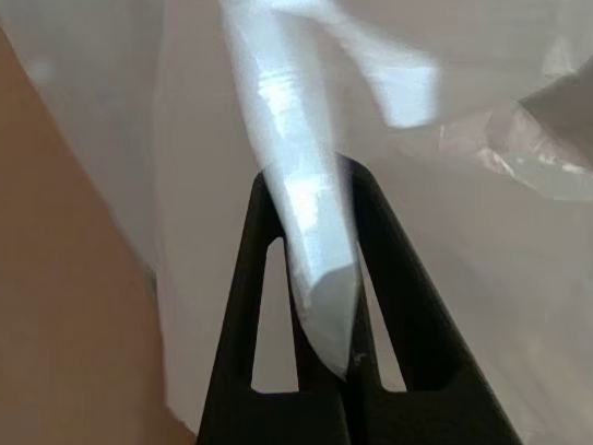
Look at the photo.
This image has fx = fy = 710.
depth from camera for the spot at pixel column 44, row 200
(in cm) Reply in plain English.

The range from the camera to the spot at pixel column 44, row 200 is 43.9 cm.

Give me the range from the camera to the spot at pixel column 16, row 138. (in cm) Reply in plain English.

Looking through the camera, the spot at pixel column 16, row 138 is about 42.5 cm away.

I want to know how far the spot at pixel column 55, row 426 is from the camera. (in cm) Reply in plain English.

The spot at pixel column 55, row 426 has a depth from the camera of 42.8 cm.

What's the z-distance of the spot at pixel column 69, row 247 from the camera in cm? Reply in plain English.

Along the camera's viewing axis, the spot at pixel column 69, row 247 is 45.5 cm out.

Depth ordering question: the spot at pixel column 6, row 249 in front of the spot at pixel column 96, row 260 relative to the camera? True or false?

True

What is the depth value of the spot at pixel column 39, row 154 in cm? Reply in plain English.

The scene depth at the spot at pixel column 39, row 154 is 44.1 cm.

what's the real distance the spot at pixel column 55, row 426 to the spot at pixel column 96, row 260
(in cm) Reply in plain English.

The segment joining the spot at pixel column 55, row 426 and the spot at pixel column 96, row 260 has a length of 11.1 cm.

